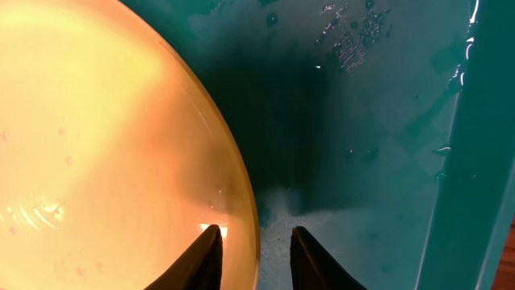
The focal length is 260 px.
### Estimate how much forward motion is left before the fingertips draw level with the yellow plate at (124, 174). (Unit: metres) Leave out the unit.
0.021

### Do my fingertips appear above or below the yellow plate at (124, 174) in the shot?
below

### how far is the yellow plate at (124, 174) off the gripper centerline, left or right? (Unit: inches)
left 2.1

